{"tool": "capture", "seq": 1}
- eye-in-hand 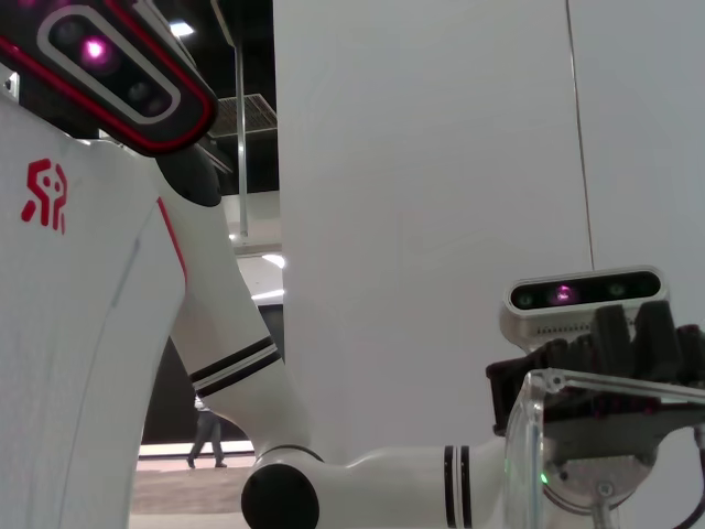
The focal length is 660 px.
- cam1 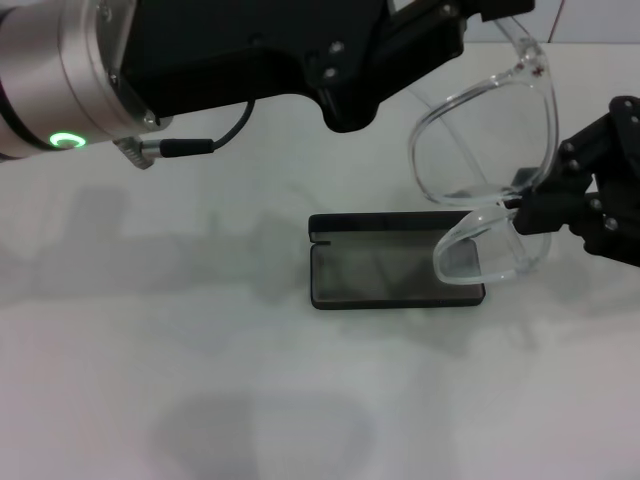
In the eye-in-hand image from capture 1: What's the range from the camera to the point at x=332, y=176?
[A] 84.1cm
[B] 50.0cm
[A]
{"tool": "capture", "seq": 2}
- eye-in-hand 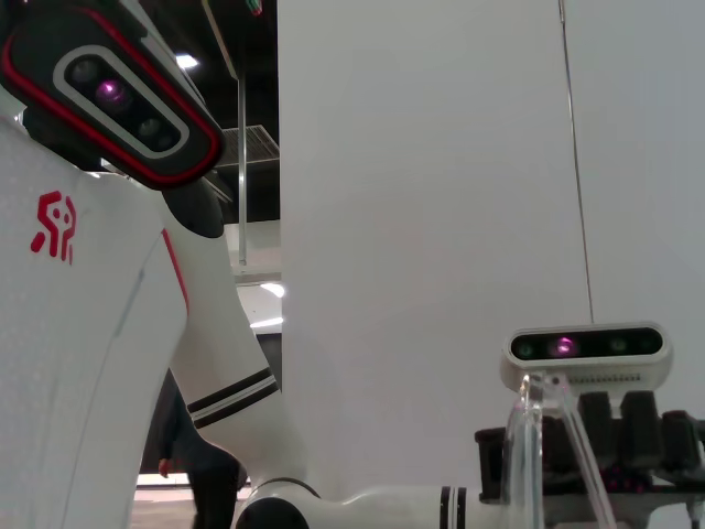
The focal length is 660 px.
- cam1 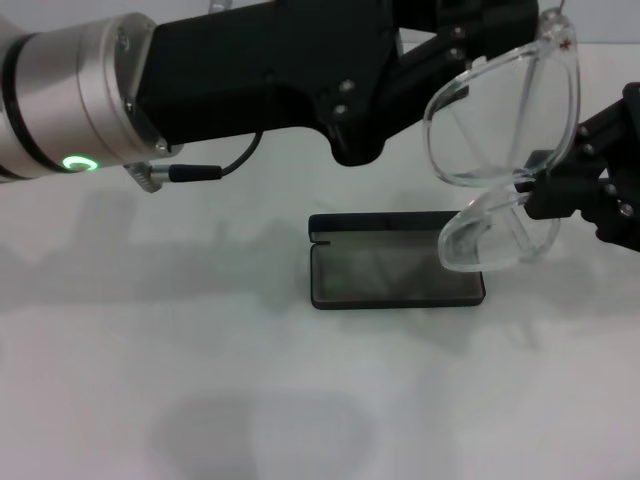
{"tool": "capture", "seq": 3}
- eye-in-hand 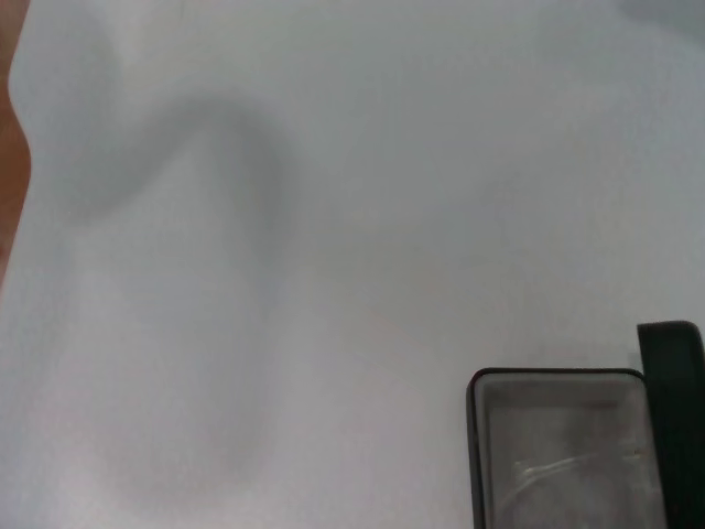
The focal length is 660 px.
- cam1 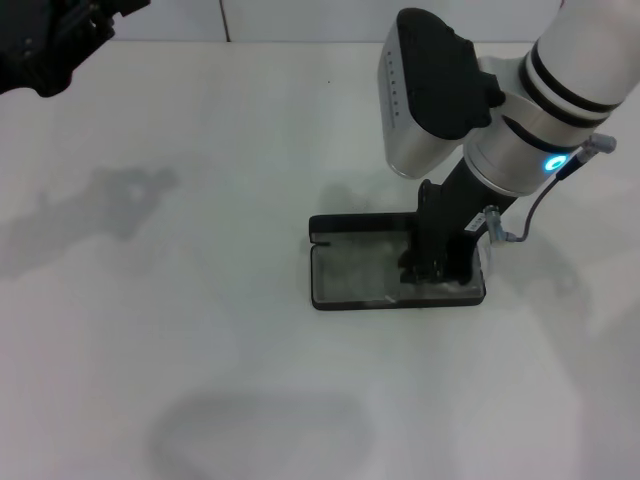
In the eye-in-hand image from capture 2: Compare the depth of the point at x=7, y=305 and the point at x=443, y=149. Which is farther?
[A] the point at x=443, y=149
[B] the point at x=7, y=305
[A]
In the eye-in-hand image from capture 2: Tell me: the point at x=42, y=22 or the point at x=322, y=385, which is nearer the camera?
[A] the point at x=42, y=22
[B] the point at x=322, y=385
[A]
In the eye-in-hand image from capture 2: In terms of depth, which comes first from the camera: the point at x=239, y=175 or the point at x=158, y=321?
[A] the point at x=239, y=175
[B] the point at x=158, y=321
[B]
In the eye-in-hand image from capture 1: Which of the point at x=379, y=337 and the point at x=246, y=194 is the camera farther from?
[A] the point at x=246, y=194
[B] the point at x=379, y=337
[A]
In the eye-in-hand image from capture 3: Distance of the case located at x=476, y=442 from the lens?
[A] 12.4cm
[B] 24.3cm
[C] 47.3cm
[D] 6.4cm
[B]
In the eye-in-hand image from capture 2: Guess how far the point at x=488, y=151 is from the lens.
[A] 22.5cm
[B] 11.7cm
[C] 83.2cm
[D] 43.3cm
[C]
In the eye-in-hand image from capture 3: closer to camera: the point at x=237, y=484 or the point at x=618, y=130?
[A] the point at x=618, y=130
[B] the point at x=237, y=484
[B]
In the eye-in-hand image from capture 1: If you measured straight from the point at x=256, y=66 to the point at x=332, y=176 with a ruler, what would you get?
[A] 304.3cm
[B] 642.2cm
[A]
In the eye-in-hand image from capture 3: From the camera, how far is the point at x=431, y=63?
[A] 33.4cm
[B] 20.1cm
[A]
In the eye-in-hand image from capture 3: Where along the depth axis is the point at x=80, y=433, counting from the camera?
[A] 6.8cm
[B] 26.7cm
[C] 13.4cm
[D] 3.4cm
[B]
